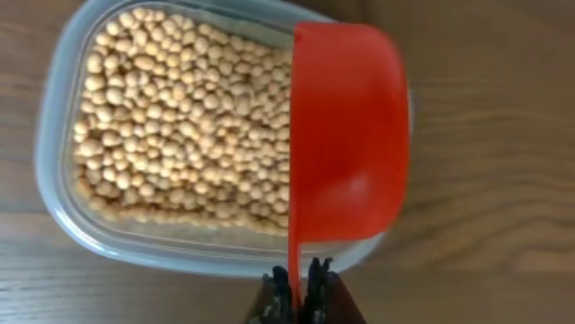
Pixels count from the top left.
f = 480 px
Give the depth of pixel 239,85 relative to the camera. Use cm. No need to be exact. Answer: 23 cm.
Compute the depth of pixel 522,241 in camera coordinates. Use cm. No need to be exact. Answer: It's roughly 38 cm from the lens.
Give me the direct distance from pixel 138,171 to pixel 239,85. Use cm. No need to be exact. Answer: Close to 6 cm.
